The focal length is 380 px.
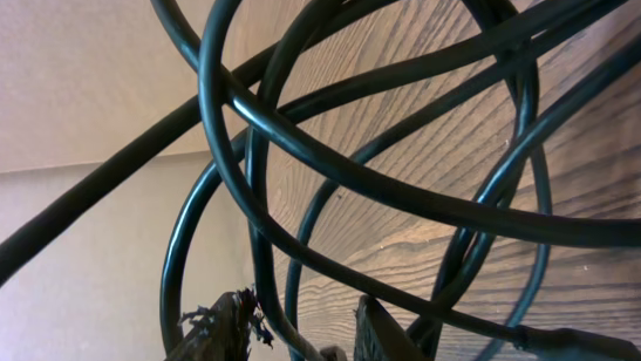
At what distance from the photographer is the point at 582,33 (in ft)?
0.437

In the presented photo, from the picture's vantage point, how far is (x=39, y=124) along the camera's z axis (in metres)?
0.655

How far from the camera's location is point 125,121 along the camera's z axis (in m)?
0.720

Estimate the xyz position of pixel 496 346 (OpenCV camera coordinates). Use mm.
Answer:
(89, 84, 197)

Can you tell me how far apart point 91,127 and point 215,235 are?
38.2 centimetres

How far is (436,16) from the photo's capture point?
19.3cm

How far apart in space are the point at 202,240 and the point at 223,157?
0.906 meters

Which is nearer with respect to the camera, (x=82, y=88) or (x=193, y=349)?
(x=193, y=349)

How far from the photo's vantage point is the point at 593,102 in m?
0.135

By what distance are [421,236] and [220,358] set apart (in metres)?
0.187

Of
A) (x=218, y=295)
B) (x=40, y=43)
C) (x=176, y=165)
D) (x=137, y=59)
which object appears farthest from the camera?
(x=176, y=165)

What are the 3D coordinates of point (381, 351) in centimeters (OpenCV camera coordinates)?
(1.1, 3.1, 7.0)

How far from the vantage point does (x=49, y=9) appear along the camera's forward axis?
0.447 metres

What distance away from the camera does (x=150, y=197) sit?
92.4 cm

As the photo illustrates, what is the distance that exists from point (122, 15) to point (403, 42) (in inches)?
17.06

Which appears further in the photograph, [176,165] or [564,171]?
[176,165]

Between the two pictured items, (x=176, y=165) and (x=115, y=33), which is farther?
(x=176, y=165)

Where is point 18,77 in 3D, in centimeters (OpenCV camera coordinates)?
(-44.5, -15.1, 53.6)

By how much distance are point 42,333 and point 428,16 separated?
929mm

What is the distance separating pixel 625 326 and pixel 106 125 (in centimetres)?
79.7

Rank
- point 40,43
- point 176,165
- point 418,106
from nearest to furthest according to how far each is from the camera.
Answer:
point 418,106 < point 40,43 < point 176,165

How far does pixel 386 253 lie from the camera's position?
0.279 meters

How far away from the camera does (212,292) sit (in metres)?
0.897
